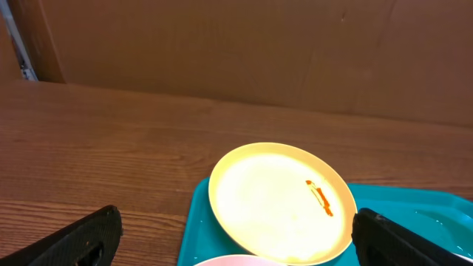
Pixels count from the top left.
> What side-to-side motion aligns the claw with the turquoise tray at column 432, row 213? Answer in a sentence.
The left/right displacement of the turquoise tray at column 432, row 213 relative to the tool tip is 279 mm right.
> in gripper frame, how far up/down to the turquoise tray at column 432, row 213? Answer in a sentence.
In the tool frame, the vertical correction needed to align with the turquoise tray at column 432, row 213 is 179 mm down.
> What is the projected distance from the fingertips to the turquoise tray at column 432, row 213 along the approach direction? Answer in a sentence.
In the gripper's forward direction, the gap from the tips to the turquoise tray at column 432, row 213 measures 185 mm.
